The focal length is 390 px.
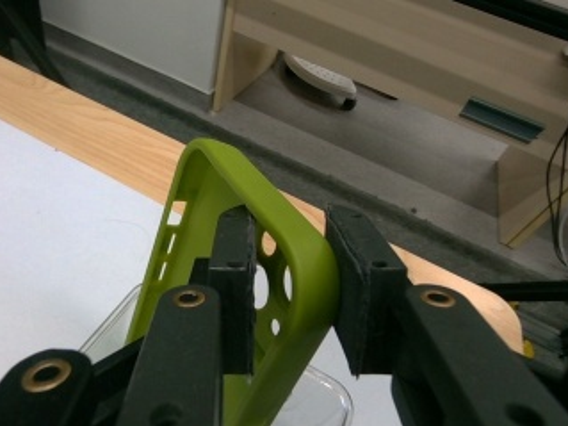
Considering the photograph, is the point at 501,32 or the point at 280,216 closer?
the point at 280,216

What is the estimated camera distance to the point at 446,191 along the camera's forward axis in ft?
5.148

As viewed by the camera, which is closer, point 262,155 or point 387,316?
point 387,316

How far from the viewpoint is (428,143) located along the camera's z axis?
5.887 ft

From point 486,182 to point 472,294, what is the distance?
1.530m

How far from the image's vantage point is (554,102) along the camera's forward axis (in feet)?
3.584

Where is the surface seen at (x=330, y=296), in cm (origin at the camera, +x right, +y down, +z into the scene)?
(1.0, 1.9, 8.8)

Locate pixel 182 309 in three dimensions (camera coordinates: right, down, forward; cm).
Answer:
(-1.8, 1.7, 6.6)

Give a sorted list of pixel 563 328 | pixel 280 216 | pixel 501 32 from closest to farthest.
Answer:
pixel 280 216 < pixel 501 32 < pixel 563 328

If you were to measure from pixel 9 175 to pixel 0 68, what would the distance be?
200mm

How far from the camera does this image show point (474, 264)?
1321 millimetres

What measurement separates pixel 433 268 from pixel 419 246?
1.020 metres

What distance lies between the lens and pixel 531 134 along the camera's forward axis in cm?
116.3

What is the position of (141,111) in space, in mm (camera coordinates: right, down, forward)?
(-544, -387, 1436)

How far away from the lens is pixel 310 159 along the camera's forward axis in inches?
58.54

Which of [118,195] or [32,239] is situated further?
[118,195]

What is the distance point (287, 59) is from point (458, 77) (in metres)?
0.851

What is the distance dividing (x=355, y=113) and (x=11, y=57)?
1.428 meters

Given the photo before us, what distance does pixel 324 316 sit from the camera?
8.9 cm

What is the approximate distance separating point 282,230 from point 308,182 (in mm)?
1309

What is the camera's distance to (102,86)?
148.4 cm

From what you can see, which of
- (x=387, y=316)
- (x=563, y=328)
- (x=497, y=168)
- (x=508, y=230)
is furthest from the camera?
(x=497, y=168)

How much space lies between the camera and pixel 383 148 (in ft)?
5.465
